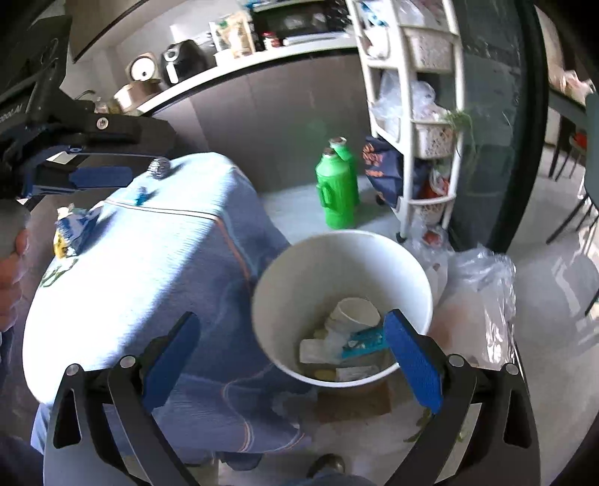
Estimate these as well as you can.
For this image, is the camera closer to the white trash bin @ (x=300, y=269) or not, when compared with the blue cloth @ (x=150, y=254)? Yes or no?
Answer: No
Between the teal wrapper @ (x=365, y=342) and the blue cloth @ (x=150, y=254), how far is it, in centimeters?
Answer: 33.2 cm
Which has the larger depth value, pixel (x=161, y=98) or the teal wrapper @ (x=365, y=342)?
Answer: Pixel (x=161, y=98)
